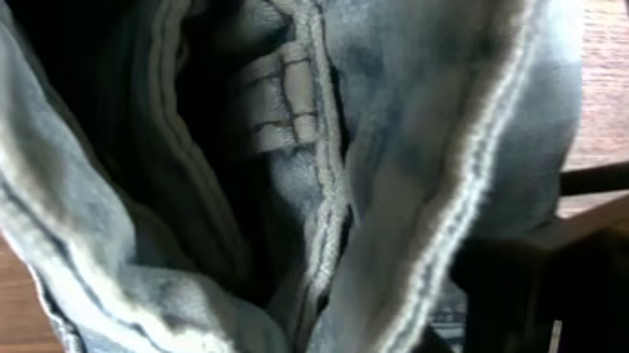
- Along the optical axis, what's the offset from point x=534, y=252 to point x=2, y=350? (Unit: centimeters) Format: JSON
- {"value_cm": 9.9}
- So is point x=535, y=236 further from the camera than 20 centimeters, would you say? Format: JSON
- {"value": false}
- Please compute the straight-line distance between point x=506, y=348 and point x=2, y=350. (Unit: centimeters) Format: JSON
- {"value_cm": 19.5}
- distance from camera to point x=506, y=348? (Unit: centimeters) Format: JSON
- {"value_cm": 13.1}
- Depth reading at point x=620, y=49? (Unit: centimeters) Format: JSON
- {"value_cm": 27.1}
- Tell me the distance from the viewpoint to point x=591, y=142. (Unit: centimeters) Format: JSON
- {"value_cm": 27.6}
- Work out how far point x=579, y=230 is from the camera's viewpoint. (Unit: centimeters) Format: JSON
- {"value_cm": 13.8}
